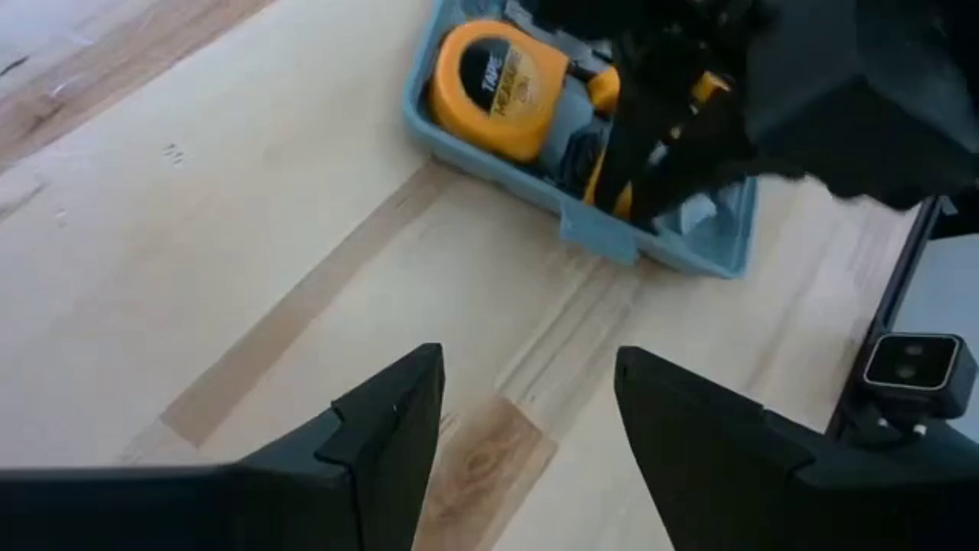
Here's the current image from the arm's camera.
What is the current distance between the fingertips and the round yellow tape measure at pixel <497, 78>?
Answer:
6.2 inches in a straight line.
